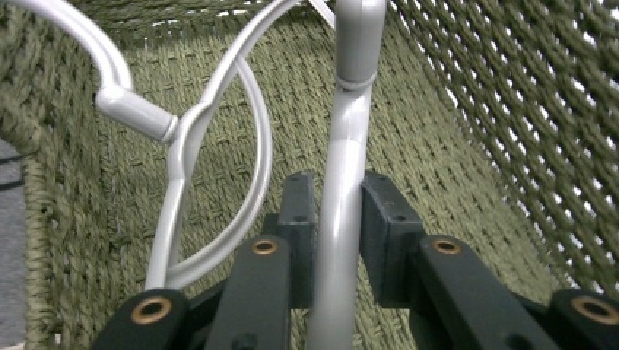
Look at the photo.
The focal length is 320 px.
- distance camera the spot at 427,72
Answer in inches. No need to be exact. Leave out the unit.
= 10
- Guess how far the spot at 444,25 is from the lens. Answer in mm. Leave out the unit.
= 234
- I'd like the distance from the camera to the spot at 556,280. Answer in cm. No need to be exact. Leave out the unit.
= 19
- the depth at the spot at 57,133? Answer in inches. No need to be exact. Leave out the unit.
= 5
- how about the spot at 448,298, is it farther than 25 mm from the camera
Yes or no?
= Yes
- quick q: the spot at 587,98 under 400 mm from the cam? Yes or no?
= Yes
